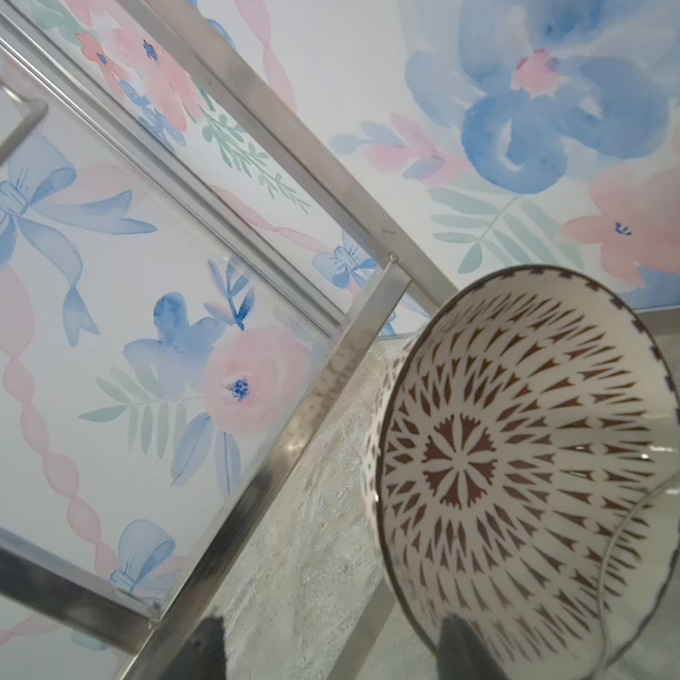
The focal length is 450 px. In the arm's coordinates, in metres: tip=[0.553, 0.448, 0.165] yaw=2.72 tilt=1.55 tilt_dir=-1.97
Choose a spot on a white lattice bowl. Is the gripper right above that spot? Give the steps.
White lattice bowl: pixel (523, 484)
Where the gripper would land: below the picture
Gap right in the picture ≈ 0.035 m
Gap up in the picture ≈ 0.067 m
Picture right, in the arm's axes = (cos(yaw), sin(yaw)) = (cos(2.72), sin(2.72)) = (-0.912, 0.409)
Picture up, in the arm's axes = (-sin(yaw), cos(yaw)) = (-0.409, -0.912)
Move = gap right · picture right + gap up · picture up = 0.035 · (-0.912, 0.409) + 0.067 · (-0.409, -0.912) = (-0.059, -0.047) m
New position = tip + move = (0.553, 0.448) + (-0.059, -0.047) = (0.494, 0.401) m
Distance to move = √((-0.059)² + (-0.047)²) = 0.075 m
Lined up (within 0.02 m)? 0.075 ≥ 0.02, so no
